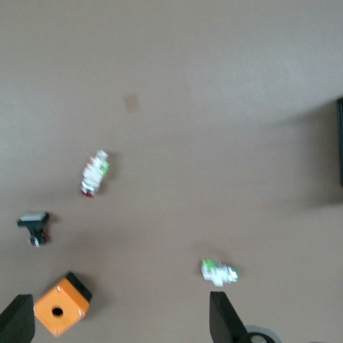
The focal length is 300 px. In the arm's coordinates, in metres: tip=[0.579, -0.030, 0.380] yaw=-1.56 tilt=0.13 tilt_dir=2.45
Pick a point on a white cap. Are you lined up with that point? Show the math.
White cap: at (101, 155)
Going straight down, the gripper lands at: (154, 181)
Offset right in the picture ≈ -0.090 m
Offset up in the picture ≈ 0.050 m
Picture right, in the arm's axes = (cos(yaw), sin(yaw)) = (cos(-1.56), sin(-1.56)) = (0.011, -1.000)
Picture up, in the arm's axes = (-sin(yaw), cos(yaw)) = (1.000, 0.011)
Move = offset right × picture right + offset up × picture up = -0.090 × (0.011, -1.000) + 0.050 × (1.000, 0.011) = (0.049, 0.091) m
New position = tip + move = (0.579, -0.030) + (0.049, 0.091) = (0.628, 0.061) m
Length of the move = √(0.049² + 0.091²) = 0.103 m
Lined up (within 0.02 m)? 0.103 ≥ 0.02, so no
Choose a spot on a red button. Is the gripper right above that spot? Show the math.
Red button: at (95, 172)
Going straight down, the gripper lands at: (154, 181)
Offset right in the picture ≈ -0.099 m
Offset up in the picture ≈ 0.023 m
Picture right, in the arm's axes = (cos(yaw), sin(yaw)) = (cos(-1.56), sin(-1.56)) = (0.011, -1.000)
Picture up, in the arm's axes = (-sin(yaw), cos(yaw)) = (1.000, 0.011)
Move = offset right × picture right + offset up × picture up = -0.099 × (0.011, -1.000) + 0.023 × (1.000, 0.011) = (0.022, 0.099) m
New position = tip + move = (0.579, -0.030) + (0.022, 0.099) = (0.601, 0.069) m
Length of the move = √(0.022² + 0.099²) = 0.101 m
Lined up (within 0.02 m)? 0.101 ≥ 0.02, so no
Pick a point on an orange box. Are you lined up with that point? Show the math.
Orange box: at (61, 305)
Going straight down, the gripper lands at: (154, 181)
Offset right in the picture ≈ -0.164 m
Offset up in the picture ≈ -0.209 m
Picture right, in the arm's axes = (cos(yaw), sin(yaw)) = (cos(-1.56), sin(-1.56)) = (0.011, -1.000)
Picture up, in the arm's axes = (-sin(yaw), cos(yaw)) = (1.000, 0.011)
Move = offset right × picture right + offset up × picture up = -0.164 × (0.011, -1.000) + (-0.209) × (1.000, 0.011) = (-0.211, 0.162) m
New position = tip + move = (0.579, -0.030) + (-0.211, 0.162) = (0.368, 0.132) m
Length of the move = √((-0.211)² + 0.162²) = 0.266 m
Lined up (within 0.02 m)? 0.266 ≥ 0.02, so no
